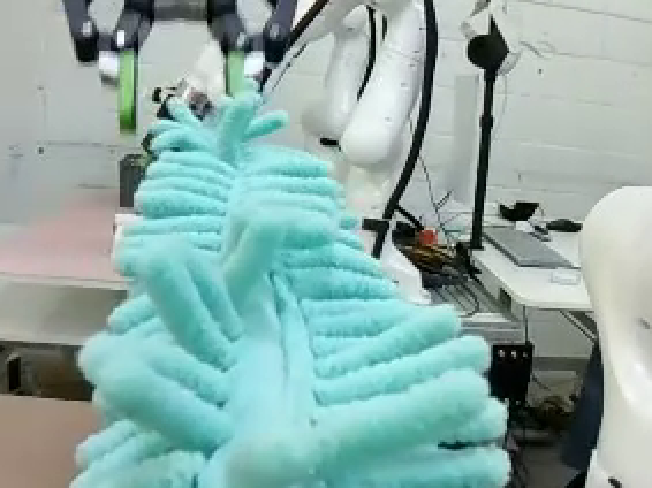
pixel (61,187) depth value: 3.05 m
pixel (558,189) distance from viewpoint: 3.26 m
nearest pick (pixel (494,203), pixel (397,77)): pixel (397,77)
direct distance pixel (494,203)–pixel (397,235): 1.23 m
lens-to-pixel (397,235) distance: 2.11 m
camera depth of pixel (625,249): 0.61 m
